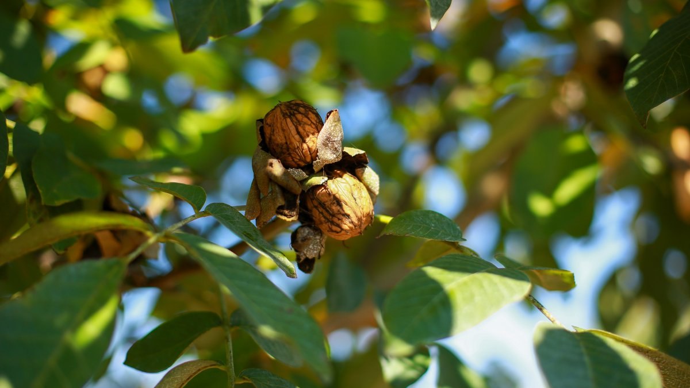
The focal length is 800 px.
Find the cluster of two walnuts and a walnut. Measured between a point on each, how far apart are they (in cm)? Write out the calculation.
Cluster of two walnuts: at (310, 179), depth ≈ 44.1 cm
Walnut: at (339, 206), depth ≈ 43.9 cm
Offset in the image plane ≈ 2.2 cm
Depth offset = 44.1 - 43.9 = 0.2 cm
Total distance = √(offset in the image plane² + depth offset²) = √(2.2² + 0.2²) = 2.2 cm
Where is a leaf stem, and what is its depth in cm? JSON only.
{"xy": [163, 233], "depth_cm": 37.7}
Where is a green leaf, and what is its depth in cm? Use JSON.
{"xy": [262, 300], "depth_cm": 33.9}
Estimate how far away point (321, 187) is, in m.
0.44
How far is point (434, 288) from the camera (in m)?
0.36
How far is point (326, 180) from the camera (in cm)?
44.2
